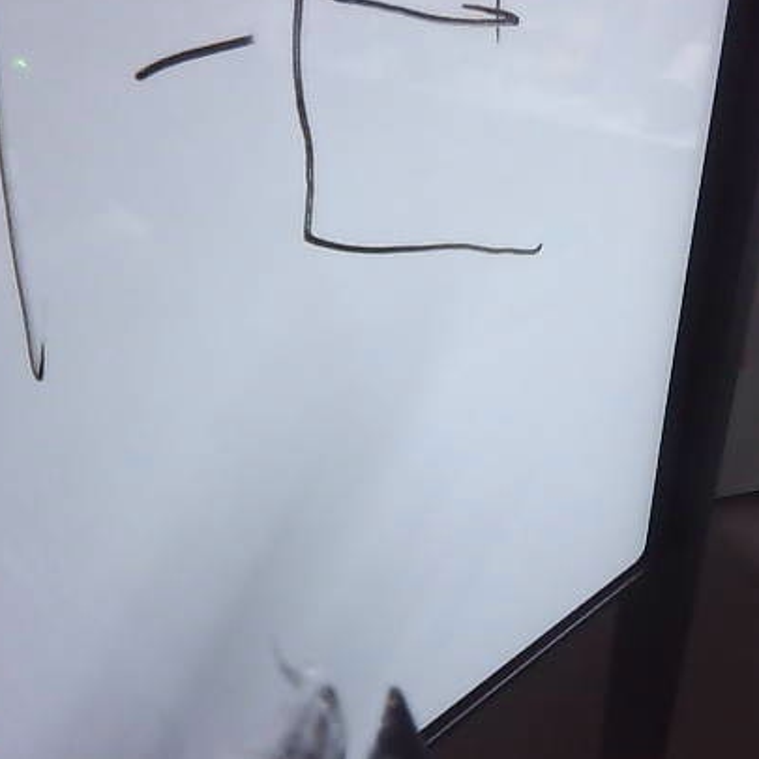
Which lateral direction should the end effector move to get clear of the board near (293,490)? Return JSON. Answer: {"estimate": "right"}
Direction in the image for moving the board near (293,490) to the answer near (385,119)? Answer up or down. Return JSON. Answer: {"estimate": "up"}
After the gripper moves 0.08 m in its pointing direction, are the fingertips beyond the point level with the board near (293,490)? Return JSON. Answer: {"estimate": false}
